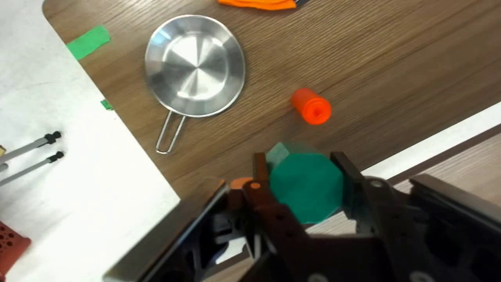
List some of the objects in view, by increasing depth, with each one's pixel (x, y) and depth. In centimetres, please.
orange cylinder: [314, 109], 34.8 cm
green tape: [82, 46], 39.4 cm
small metal pan: [195, 67], 41.2 cm
metal rod: [49, 138], 105.6 cm

